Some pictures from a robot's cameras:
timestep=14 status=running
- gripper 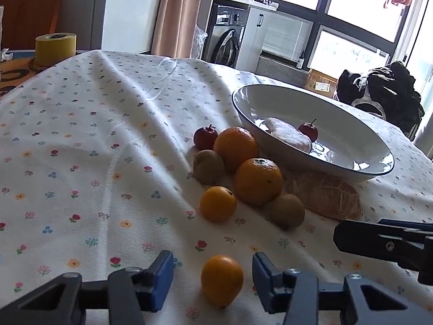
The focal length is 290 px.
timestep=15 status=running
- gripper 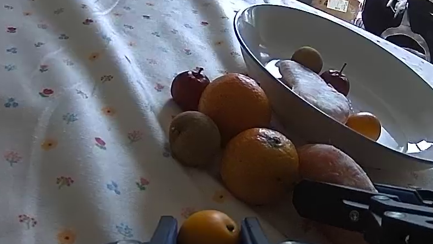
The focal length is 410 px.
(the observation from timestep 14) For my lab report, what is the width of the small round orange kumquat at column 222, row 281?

23 mm.

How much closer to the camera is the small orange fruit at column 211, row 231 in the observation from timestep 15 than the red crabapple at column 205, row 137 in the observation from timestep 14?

122 mm.

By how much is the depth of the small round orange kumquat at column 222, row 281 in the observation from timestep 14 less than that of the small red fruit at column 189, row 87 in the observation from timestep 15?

99 mm.

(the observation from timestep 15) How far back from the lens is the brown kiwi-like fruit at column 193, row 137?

200 mm.

